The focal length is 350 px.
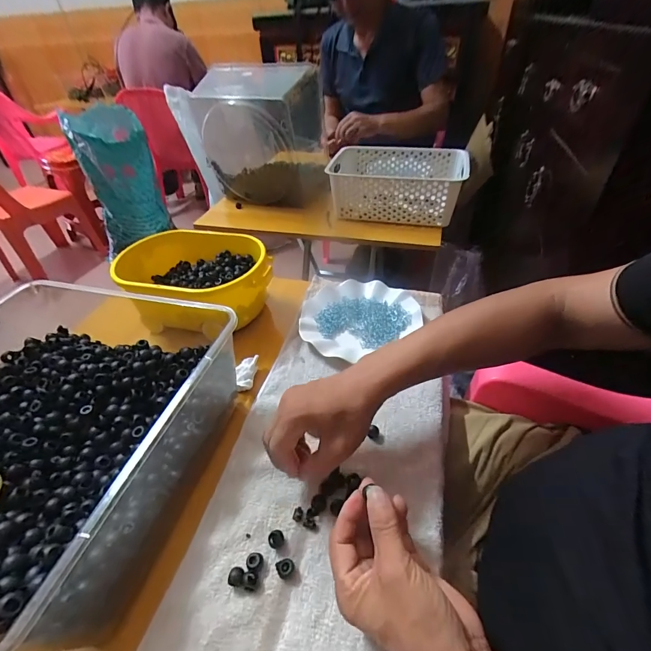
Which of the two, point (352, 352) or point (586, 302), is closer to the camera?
point (586, 302)

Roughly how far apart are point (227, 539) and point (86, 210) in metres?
1.915

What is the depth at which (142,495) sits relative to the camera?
320mm

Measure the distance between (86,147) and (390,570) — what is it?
1.574 m

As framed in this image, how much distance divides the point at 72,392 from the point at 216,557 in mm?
238

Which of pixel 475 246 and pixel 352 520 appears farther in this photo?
pixel 475 246

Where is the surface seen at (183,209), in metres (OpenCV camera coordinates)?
(-0.939, -0.768, 2.325)

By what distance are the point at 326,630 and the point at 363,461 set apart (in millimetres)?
148

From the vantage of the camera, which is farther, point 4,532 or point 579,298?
point 579,298

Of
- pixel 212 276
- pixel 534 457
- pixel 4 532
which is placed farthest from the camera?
pixel 212 276

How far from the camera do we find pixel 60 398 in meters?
0.387

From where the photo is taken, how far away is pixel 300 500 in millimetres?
368

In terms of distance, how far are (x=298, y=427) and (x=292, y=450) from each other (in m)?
0.029

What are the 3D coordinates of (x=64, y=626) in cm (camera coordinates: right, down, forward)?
(-17.7, 20.4, 23.8)

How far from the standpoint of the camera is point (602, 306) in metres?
0.339

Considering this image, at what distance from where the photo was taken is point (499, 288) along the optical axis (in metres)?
1.062

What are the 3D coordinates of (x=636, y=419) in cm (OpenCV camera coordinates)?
(37.1, 11.2, 41.9)

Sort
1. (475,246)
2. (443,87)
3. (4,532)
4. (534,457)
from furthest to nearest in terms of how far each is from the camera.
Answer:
(443,87)
(475,246)
(534,457)
(4,532)

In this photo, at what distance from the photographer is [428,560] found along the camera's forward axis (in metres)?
0.324

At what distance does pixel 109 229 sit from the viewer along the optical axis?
5.116 feet

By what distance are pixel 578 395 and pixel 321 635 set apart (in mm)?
400

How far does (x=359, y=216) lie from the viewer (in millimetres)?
846

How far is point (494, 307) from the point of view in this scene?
374 millimetres
